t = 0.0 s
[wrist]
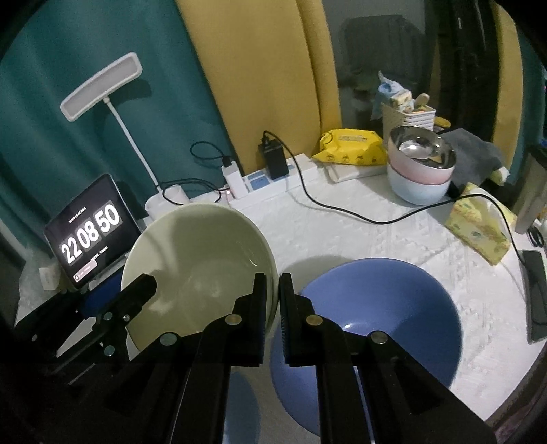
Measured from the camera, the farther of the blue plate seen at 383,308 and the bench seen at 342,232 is the bench.
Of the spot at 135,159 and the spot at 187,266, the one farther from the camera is the spot at 135,159.
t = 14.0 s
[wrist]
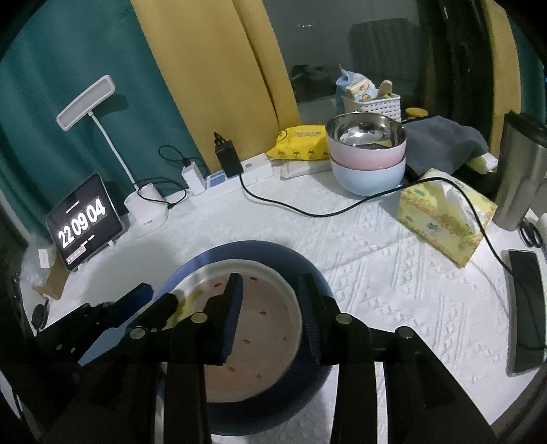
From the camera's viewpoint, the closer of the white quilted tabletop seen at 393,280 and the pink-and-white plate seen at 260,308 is the pink-and-white plate.
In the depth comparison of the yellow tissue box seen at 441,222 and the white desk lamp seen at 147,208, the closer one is the yellow tissue box.
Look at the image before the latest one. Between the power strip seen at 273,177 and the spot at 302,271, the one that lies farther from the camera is the power strip seen at 273,177.
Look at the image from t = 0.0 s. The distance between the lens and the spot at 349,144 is 0.351 meters.
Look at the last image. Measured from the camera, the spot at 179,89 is 0.312 meters away.
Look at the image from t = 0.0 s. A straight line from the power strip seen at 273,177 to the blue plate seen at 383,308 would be 0.292 meters long.
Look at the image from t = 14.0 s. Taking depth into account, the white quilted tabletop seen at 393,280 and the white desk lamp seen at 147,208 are 0.475 meters apart.
